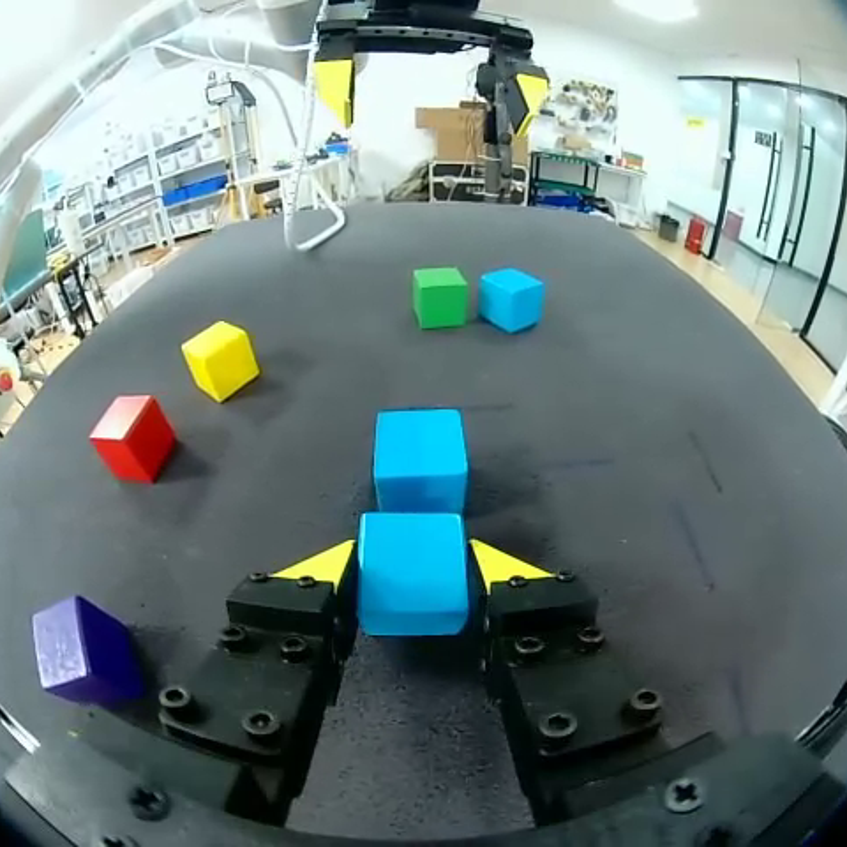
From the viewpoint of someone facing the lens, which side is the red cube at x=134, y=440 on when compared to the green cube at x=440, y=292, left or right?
right
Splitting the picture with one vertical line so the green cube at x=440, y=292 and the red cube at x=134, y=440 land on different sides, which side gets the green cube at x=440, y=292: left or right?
right
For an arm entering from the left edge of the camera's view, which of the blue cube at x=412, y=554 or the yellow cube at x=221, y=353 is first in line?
the yellow cube
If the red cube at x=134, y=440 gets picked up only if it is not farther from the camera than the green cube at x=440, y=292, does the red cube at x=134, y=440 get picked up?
yes
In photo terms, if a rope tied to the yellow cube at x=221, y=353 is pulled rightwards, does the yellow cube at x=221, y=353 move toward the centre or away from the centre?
toward the centre
